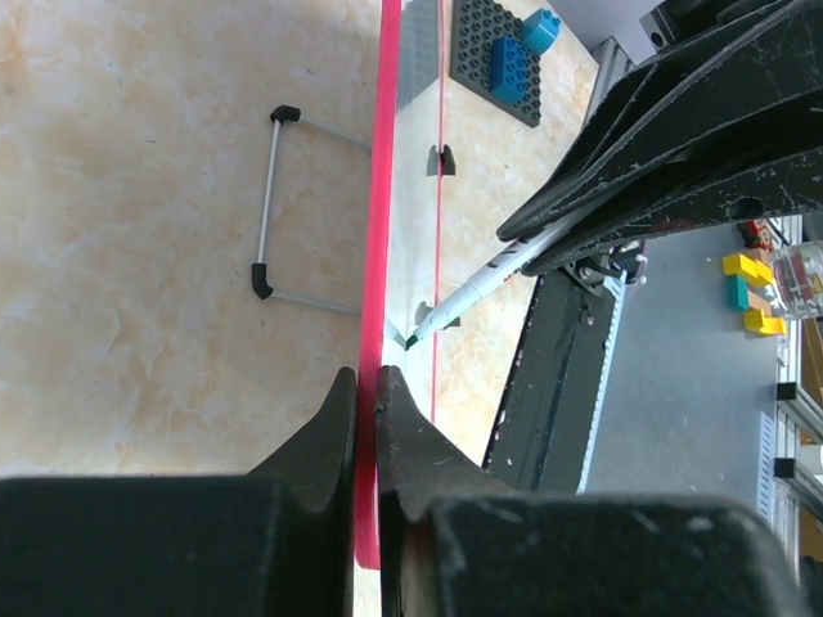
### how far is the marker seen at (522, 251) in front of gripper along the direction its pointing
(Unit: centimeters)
6.9 cm more.

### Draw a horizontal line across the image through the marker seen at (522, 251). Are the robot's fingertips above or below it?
The robot's fingertips appear below the marker seen at (522, 251) in the image.

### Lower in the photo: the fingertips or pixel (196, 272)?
The fingertips are lower in the photo.

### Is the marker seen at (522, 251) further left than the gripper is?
No.

